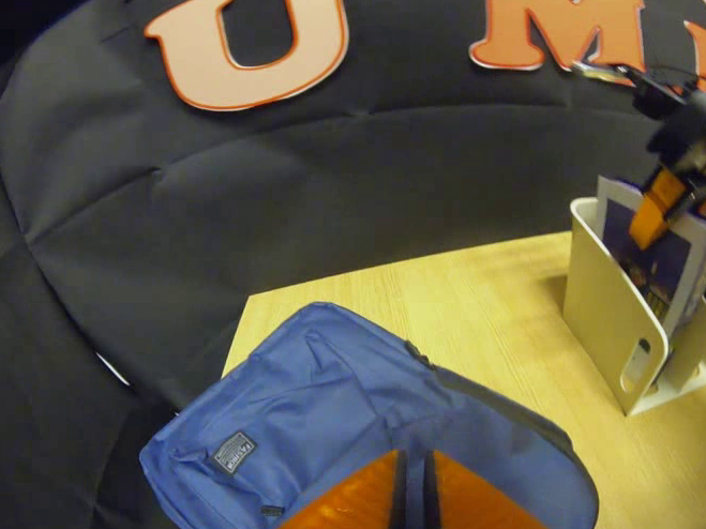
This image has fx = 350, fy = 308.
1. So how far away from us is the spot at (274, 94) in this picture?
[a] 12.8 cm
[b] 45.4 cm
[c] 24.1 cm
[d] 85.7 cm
b
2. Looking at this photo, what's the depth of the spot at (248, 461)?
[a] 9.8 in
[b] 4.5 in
a
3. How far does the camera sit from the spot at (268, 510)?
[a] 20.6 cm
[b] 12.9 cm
a
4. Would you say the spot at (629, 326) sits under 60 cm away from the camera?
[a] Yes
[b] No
a
